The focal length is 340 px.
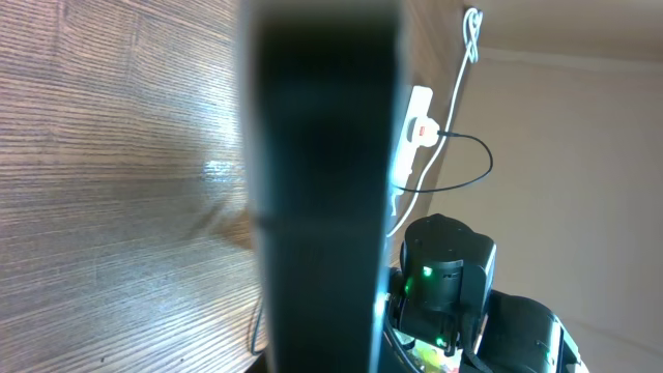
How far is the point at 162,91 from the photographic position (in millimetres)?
223

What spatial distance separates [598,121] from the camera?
774mm

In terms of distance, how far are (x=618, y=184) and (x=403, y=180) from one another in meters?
0.525

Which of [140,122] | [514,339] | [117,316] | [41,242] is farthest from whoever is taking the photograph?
[514,339]

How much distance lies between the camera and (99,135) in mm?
198

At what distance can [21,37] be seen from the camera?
15.9 centimetres

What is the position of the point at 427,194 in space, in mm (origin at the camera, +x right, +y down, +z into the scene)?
(261, 18, 921)

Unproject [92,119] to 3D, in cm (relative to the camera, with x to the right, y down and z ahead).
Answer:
(-13.9, -3.9, 19.3)

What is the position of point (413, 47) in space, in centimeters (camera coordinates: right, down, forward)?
(13.6, -23.3, 55.6)

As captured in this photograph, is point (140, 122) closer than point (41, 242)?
No

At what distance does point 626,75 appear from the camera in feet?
2.455

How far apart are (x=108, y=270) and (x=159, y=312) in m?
0.065

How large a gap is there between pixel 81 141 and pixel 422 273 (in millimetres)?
250

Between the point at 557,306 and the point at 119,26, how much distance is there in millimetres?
994

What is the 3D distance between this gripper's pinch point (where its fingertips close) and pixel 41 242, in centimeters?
18.9

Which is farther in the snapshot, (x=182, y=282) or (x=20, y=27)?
(x=182, y=282)

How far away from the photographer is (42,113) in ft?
0.568

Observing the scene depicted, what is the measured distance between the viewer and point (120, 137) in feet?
0.685

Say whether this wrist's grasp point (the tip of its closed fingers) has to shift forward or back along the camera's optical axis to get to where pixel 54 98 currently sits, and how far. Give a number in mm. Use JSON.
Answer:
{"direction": "forward", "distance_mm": 80}

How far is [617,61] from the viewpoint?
2.477 ft

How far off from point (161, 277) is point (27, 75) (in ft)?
0.532

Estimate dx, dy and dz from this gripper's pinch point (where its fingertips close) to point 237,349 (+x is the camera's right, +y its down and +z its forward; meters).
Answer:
(-0.106, 0.151, 0.285)

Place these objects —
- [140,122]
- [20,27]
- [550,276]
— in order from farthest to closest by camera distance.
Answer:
1. [550,276]
2. [140,122]
3. [20,27]

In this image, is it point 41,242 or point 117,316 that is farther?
point 117,316

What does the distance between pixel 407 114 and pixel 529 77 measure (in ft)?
1.497

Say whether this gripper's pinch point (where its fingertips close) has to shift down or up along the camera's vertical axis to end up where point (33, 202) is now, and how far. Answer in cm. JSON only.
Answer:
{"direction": "up", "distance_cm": 2.6}

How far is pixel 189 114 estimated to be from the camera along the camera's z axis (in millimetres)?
245
